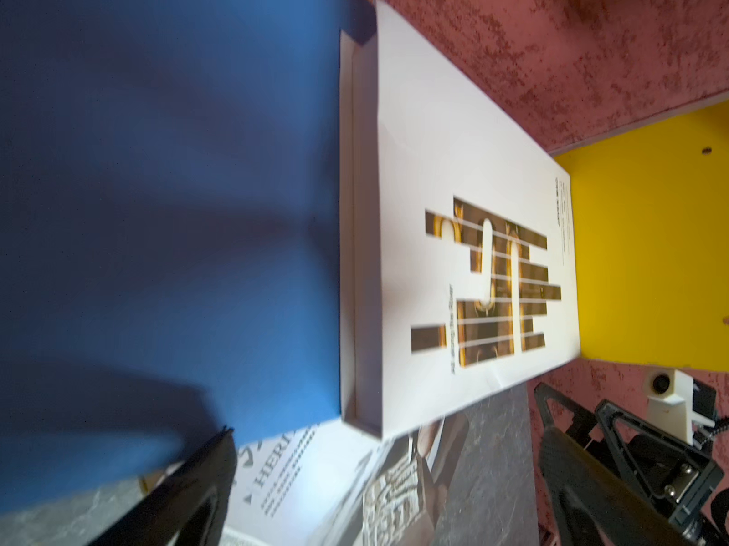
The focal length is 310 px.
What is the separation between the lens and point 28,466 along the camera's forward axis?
0.257 feet

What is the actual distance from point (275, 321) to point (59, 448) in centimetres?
6.0

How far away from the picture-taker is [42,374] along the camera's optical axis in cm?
8.1

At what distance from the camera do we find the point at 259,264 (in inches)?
4.58

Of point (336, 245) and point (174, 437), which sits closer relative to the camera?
point (174, 437)

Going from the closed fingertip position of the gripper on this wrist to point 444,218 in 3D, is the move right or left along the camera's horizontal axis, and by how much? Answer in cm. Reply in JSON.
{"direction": "right", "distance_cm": 3.2}

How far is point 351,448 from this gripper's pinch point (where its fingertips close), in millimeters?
177

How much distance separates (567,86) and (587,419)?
0.393 metres

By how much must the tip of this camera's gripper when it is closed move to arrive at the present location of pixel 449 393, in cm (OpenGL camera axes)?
(3.3, -0.4, -4.8)

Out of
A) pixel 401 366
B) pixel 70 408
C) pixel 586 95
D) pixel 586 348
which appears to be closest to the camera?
pixel 70 408

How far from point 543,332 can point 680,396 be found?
0.594 feet

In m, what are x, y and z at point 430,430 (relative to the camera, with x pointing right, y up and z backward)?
(0.070, -0.153, -0.315)

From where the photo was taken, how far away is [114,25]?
0.309ft

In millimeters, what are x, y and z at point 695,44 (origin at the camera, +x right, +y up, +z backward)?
(381, 246, -322)

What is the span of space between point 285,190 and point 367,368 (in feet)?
0.244

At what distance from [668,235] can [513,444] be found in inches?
16.98

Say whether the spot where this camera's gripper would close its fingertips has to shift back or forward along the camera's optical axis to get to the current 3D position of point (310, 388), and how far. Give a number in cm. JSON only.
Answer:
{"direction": "forward", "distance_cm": 3.0}

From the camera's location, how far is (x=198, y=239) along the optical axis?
10.4 centimetres

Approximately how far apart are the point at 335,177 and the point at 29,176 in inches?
3.65

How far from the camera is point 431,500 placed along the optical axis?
0.314 m

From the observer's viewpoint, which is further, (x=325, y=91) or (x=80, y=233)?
(x=325, y=91)

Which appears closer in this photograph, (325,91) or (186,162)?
(186,162)

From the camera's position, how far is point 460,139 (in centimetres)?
16.4

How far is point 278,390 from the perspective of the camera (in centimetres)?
11.7

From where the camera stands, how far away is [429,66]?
150mm

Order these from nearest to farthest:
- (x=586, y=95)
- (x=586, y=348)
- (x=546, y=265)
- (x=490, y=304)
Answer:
(x=490, y=304) < (x=546, y=265) < (x=586, y=348) < (x=586, y=95)

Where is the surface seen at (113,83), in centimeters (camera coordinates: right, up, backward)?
(-7.1, 5.1, -9.3)
